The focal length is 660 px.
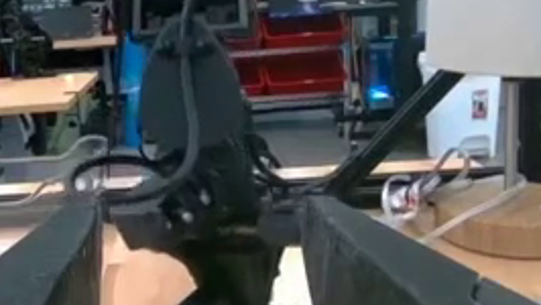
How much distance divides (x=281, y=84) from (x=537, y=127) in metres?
3.700

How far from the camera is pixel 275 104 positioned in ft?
14.478

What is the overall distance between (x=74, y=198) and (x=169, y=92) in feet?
0.952

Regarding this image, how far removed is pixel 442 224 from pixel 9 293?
0.660 meters

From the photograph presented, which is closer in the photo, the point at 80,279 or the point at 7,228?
the point at 80,279

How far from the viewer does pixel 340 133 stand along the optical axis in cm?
421.1

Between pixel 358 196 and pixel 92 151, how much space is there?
1.032 feet

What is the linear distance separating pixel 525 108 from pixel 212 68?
471mm

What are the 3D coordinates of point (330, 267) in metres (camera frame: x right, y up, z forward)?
(0.008, -0.016, 0.097)

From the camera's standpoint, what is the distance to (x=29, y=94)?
2.239m

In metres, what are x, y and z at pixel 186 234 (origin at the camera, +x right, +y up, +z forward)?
(-0.055, -0.052, 0.419)

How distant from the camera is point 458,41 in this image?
635mm

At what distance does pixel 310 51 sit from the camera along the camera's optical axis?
4362 millimetres

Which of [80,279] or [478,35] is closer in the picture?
[80,279]

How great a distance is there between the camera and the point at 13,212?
2.016 ft

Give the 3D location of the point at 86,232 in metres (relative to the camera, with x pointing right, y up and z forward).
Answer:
(-0.025, -0.011, 0.087)

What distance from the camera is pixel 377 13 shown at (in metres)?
4.105

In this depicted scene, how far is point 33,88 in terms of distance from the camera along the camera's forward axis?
2.337 meters

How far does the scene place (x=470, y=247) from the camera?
26.71 inches

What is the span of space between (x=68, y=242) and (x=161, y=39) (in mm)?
318
